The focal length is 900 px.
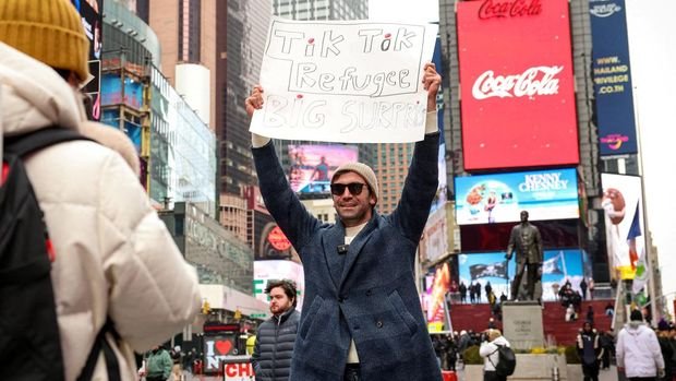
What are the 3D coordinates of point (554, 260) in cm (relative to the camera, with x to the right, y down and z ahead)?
(1546, 499, 6456)

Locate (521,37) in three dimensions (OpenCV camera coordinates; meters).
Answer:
(12.78, -10.62, 62.84)

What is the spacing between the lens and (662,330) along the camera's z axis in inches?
697

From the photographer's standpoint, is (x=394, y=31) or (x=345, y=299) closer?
(x=345, y=299)

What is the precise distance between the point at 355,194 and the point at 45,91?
2.56 metres

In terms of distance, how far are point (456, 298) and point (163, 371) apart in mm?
44407

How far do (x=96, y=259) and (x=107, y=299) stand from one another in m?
0.13

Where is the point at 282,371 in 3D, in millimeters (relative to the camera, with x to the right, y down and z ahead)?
(-483, 1586, 7918)

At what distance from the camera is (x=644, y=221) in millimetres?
49562

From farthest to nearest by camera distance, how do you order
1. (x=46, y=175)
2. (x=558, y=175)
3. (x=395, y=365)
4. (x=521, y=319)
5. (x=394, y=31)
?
(x=558, y=175), (x=521, y=319), (x=394, y=31), (x=395, y=365), (x=46, y=175)

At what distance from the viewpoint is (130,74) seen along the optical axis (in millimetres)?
74875

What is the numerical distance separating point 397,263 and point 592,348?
14.9 meters

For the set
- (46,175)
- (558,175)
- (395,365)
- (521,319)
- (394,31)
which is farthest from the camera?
(558,175)

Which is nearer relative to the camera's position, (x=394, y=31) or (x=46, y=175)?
(x=46, y=175)

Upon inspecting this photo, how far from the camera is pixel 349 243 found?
431 centimetres

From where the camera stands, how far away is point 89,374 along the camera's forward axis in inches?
80.2

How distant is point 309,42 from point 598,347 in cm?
1518

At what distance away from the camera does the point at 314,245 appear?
14.6 ft

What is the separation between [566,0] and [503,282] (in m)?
20.9

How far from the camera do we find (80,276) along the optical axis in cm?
201

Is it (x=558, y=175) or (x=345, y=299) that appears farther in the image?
(x=558, y=175)

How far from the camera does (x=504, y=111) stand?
62719 millimetres

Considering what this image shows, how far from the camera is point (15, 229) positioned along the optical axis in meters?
1.88
